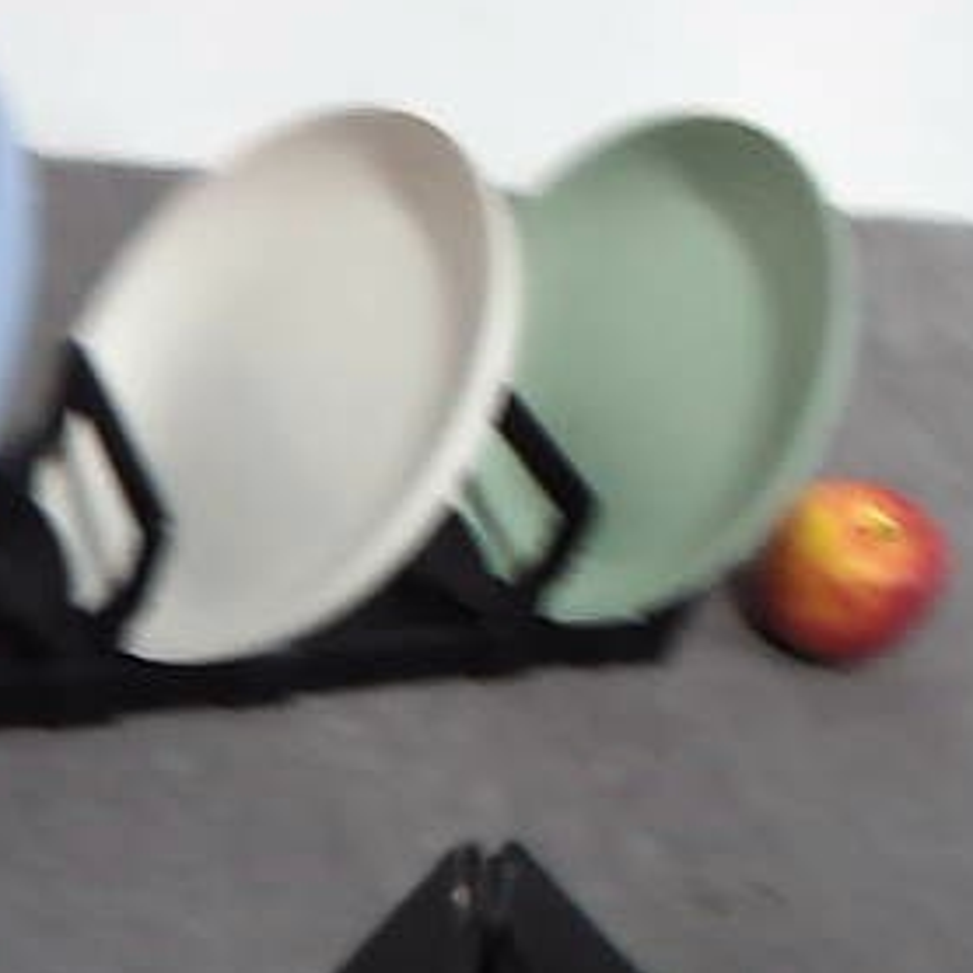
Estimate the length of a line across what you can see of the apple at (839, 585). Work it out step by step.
Real size ≈ 7.9 cm
Endpoints: (788, 656), (904, 498)
Apparent size = √((904 − 788)² + (656 − 498)²) = 196 px
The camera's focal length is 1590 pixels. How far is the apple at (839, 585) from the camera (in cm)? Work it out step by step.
Depth = focal length × real size / apparent size = 1590 × 7.9 / 196 = 64.1 cm
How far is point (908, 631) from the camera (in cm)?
64.1
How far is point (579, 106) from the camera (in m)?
0.946
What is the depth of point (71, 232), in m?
0.753
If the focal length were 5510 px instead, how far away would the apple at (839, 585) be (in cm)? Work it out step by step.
Depth = focal length × real size / apparent size = 5510 × 7.9 / 196 = 222.1 cm
